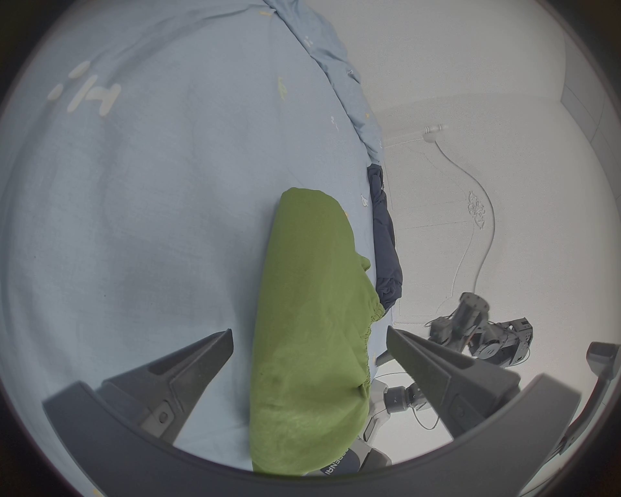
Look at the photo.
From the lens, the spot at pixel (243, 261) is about 0.12 meters away.
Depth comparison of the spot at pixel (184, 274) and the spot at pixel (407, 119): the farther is the spot at pixel (407, 119).
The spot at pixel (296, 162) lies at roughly 0.19 meters from the camera.
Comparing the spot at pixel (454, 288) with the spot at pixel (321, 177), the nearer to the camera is the spot at pixel (321, 177).
